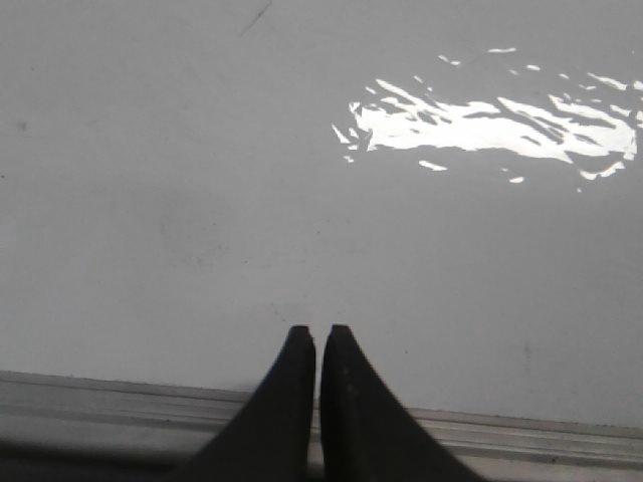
**Question:** Check the distance from my fingertips to the whiteboard @ (x=201, y=200). (Unit: mm) Digits only.
**Answer:** 74

**Question:** Check the distance from my fingertips to the faint dark stroke @ (x=256, y=17). (Unit: mm) Digits only.
**Answer:** 125

**Question:** Check the distance from my fingertips to the frame strip @ (x=564, y=433). (Unit: mm) Digits only.
**Answer:** 88

